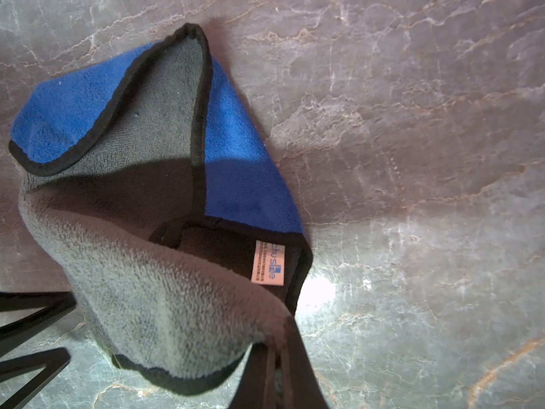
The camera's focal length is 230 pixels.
1. Quick sanity check: the spot at pixel (416,96) more than 75 mm out from the camera?
A) Yes
B) No
A
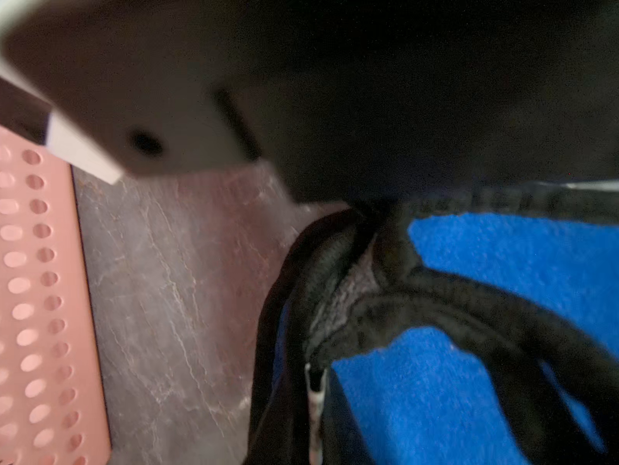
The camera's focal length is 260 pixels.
2. Quick sanity check: the spot at pixel (98,247) more than 400 mm out from the camera?
A) Yes
B) No
B
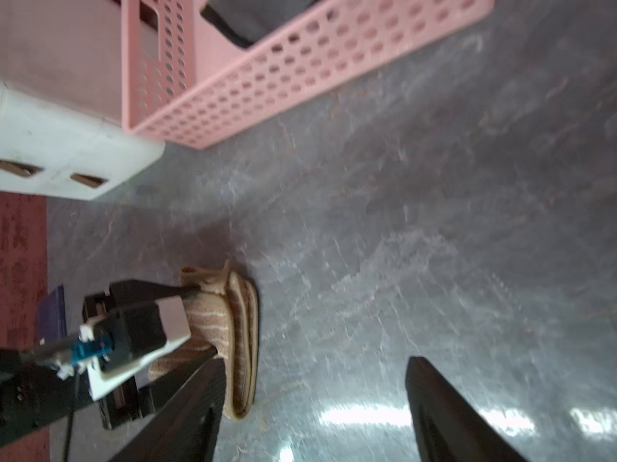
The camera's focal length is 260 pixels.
3. Quick sanity check: the spot at pixel (50,200) more than 300 mm out from the camera?
A) Yes
B) No
A
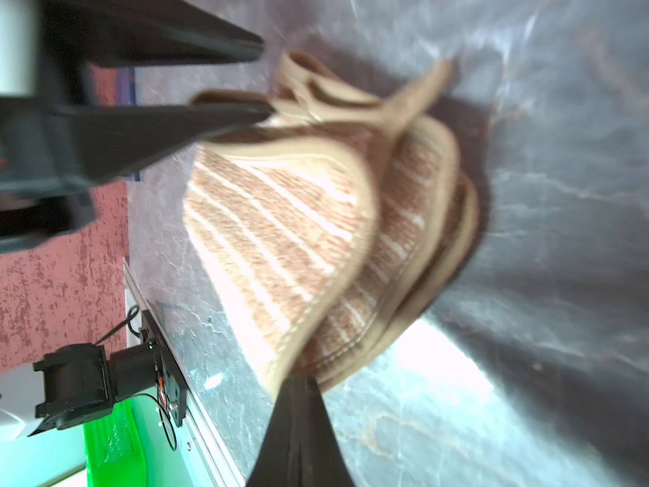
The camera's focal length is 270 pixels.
4. Quick sanity check: the spot at pixel (212,371) more than 200 mm out from the camera?
A) Yes
B) No
A
